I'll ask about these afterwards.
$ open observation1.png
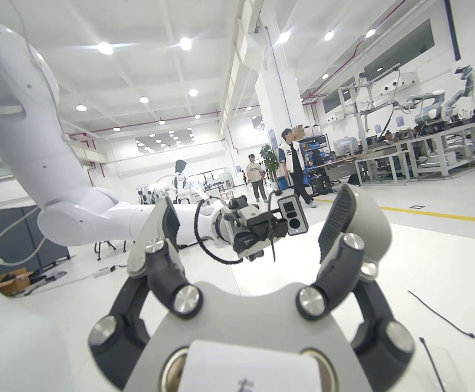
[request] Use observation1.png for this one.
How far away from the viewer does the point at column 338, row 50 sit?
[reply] ~5.45 m
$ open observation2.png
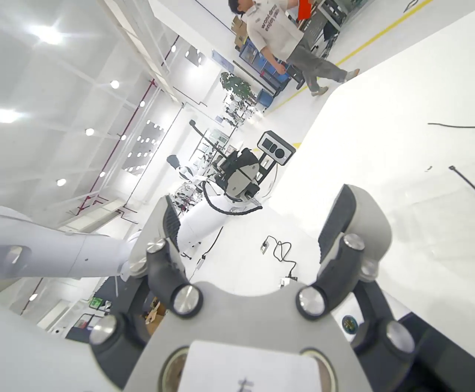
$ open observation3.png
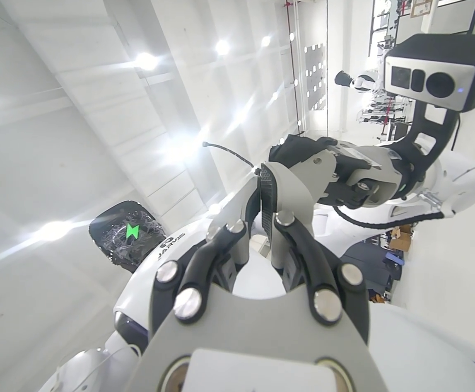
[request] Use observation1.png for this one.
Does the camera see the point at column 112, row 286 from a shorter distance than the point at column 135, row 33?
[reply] yep
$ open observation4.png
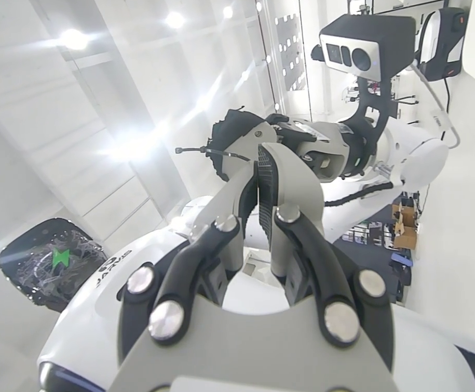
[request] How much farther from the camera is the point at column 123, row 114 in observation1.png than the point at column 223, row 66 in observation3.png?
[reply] 1.18 m
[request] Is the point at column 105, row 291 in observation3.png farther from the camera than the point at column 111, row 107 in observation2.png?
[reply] nope
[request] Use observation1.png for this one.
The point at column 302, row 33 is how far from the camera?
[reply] ~4.57 m
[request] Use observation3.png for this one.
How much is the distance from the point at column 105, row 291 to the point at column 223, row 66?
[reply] ~5.83 m
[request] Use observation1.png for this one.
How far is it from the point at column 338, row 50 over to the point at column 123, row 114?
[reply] ~7.57 m
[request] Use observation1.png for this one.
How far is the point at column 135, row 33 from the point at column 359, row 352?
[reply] ~5.84 m
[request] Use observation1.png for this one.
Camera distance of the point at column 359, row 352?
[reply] ~0.06 m
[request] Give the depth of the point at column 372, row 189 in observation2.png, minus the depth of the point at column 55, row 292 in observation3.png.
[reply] -3.65 m
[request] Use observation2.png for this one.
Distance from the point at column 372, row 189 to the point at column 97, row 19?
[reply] ~6.28 m
